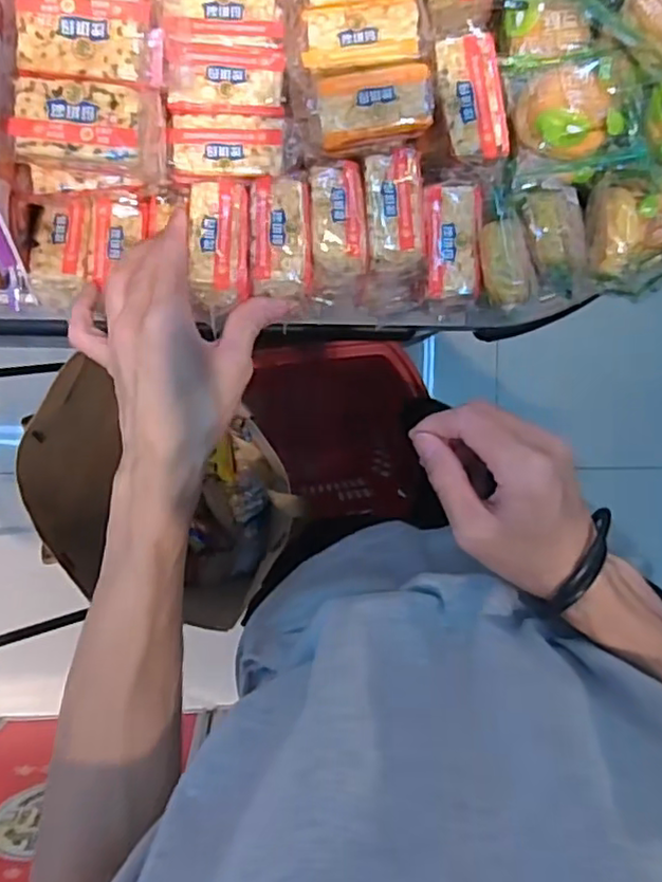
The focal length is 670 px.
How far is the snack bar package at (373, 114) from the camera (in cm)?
41.2
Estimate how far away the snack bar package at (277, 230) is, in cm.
41.4
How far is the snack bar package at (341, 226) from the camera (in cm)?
42.8
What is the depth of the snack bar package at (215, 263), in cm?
41.2
